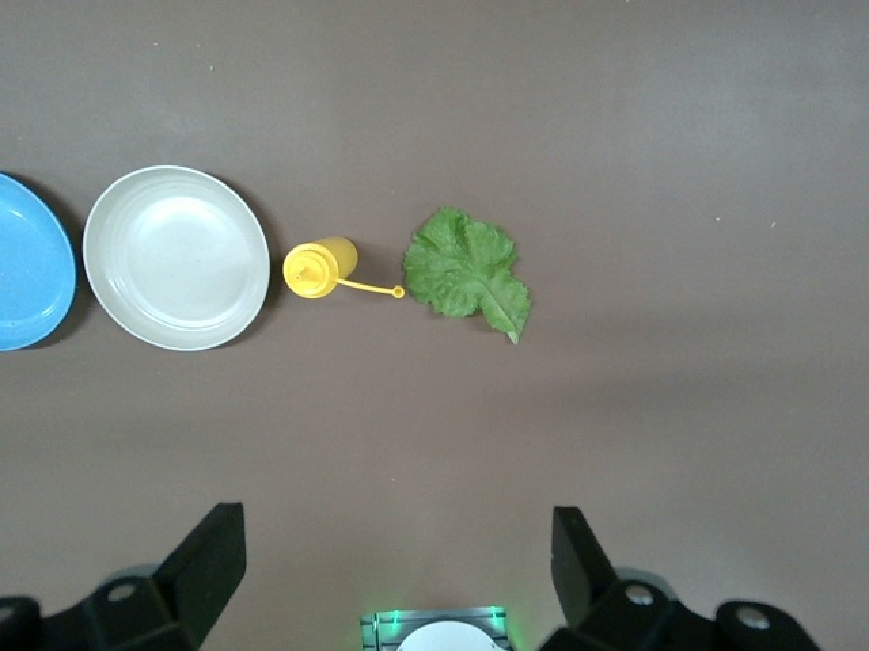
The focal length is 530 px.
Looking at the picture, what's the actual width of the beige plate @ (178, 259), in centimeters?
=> 19.7 centimeters
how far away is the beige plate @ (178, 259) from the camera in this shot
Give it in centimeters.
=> 57.9 centimeters
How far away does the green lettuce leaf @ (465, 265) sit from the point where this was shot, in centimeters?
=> 57.9 centimeters
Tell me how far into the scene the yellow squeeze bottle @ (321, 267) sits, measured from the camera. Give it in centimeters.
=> 43.8 centimeters
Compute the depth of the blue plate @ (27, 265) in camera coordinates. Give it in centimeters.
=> 56.1 centimeters
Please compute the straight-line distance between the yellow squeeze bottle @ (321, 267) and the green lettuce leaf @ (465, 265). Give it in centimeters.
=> 19.1 centimeters
